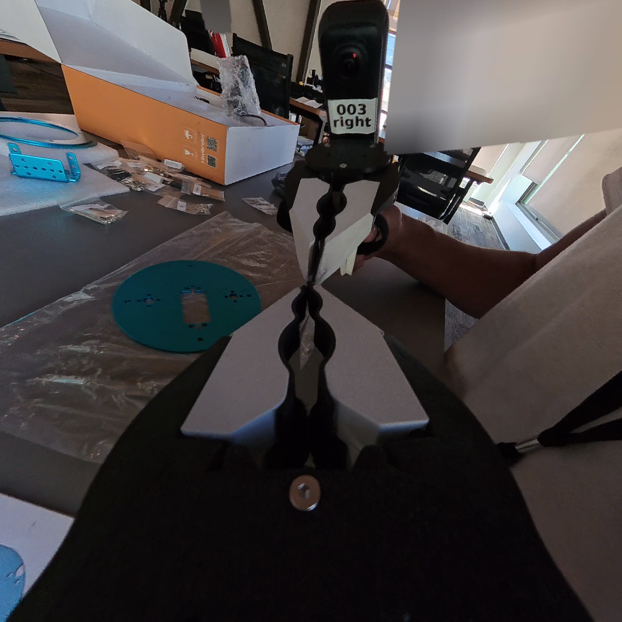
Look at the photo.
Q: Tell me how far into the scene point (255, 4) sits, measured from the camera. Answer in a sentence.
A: Measured from the camera, point (255, 4) is 471.0 cm away.
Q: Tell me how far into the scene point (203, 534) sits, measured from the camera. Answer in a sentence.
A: Measured from the camera, point (203, 534) is 4.4 cm away.
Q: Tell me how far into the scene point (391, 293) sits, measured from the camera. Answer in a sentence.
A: Measured from the camera, point (391, 293) is 34.0 cm away.
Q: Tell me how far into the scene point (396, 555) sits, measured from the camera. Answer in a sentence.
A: Measured from the camera, point (396, 555) is 4.2 cm away.
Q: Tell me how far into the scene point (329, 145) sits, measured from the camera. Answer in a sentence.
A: Measured from the camera, point (329, 145) is 23.5 cm away.
